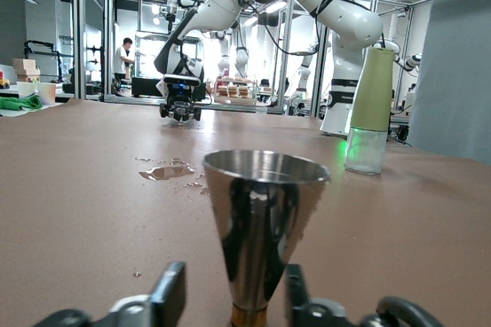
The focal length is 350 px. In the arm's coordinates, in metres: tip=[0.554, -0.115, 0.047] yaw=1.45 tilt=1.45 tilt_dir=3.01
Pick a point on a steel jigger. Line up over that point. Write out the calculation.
Steel jigger: at (264, 202)
Spot straight below the gripper: (232, 325)
Gap right in the picture: about 0.009 m
Gap up in the picture: about -0.027 m, ignoring height (the point only appears above the landing spot because of the viewpoint)
Picture right, in the arm's axes = (cos(yaw), sin(yaw)) = (cos(1.45), sin(1.45)) = (0.121, 0.993)
Picture up, in the arm's axes = (-sin(yaw), cos(yaw)) = (-0.993, 0.121)
Move = gap right * picture right + gap up * picture up = 0.009 * (0.121, 0.993) + (-0.027) * (-0.993, 0.121) = (0.028, 0.006) m
Target = tip + move = (0.554, -0.115) + (0.028, 0.006) = (0.582, -0.109) m
Length of the move = sqrt(0.028^2 + 0.006^2) = 0.029 m
Lined up already (within 0.02 m)? 0.029 >= 0.02, so no
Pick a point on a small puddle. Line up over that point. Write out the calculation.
Small puddle: at (169, 171)
Spot straight below the gripper: (232, 325)
Gap right in the picture: about -0.124 m
Gap up in the picture: about 0.388 m
Picture right, in the arm's axes = (cos(yaw), sin(yaw)) = (cos(1.45), sin(1.45)) = (0.121, 0.993)
Picture up, in the arm's axes = (-sin(yaw), cos(yaw)) = (-0.993, 0.121)
Move = gap right * picture right + gap up * picture up = -0.124 * (0.121, 0.993) + 0.388 * (-0.993, 0.121) = (-0.400, -0.076) m
Target = tip + move = (0.554, -0.115) + (-0.400, -0.076) = (0.154, -0.191) m
Length of the move = sqrt((-0.400)^2 + (-0.076)^2) = 0.407 m
Lined up already (within 0.02 m)? 0.407 >= 0.02, so no
